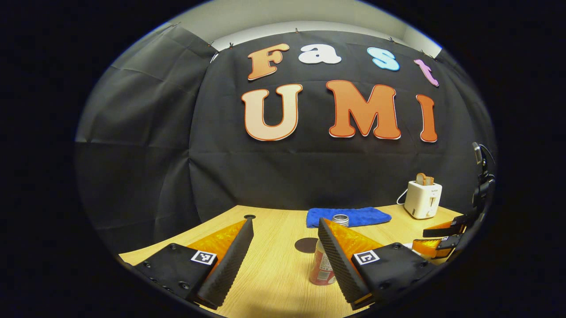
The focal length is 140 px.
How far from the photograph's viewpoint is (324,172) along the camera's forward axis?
0.596m

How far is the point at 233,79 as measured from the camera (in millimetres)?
659

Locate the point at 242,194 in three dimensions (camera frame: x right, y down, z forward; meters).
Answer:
(-0.209, 0.182, 0.686)

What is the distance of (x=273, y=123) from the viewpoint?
62.0cm

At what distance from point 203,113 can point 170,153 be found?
0.312 meters

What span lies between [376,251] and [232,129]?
2.400 ft

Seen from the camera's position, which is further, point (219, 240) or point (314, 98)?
point (314, 98)

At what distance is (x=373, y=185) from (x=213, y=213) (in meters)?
0.837

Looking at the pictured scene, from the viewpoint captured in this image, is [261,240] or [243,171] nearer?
[261,240]

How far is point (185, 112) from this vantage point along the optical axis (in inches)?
24.49

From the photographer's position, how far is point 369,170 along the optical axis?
553 millimetres

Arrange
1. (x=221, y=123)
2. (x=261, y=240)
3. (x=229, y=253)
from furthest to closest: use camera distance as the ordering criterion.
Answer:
(x=221, y=123)
(x=261, y=240)
(x=229, y=253)

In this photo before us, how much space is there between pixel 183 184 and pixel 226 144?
34.3 cm

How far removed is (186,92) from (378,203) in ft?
4.183

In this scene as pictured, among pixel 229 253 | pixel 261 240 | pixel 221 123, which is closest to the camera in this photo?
pixel 229 253

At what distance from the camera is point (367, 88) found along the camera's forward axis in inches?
19.69

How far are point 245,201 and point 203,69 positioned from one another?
1.060 m

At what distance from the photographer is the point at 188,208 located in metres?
0.610

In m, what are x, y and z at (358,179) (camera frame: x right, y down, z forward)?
(0.338, 0.086, 0.569)

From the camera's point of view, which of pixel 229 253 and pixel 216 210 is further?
pixel 216 210

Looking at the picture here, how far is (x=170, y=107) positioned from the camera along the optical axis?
52.2 centimetres

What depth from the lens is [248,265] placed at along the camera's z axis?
0.251 meters

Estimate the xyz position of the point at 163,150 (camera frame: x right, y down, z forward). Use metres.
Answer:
(-0.577, -0.068, 0.503)
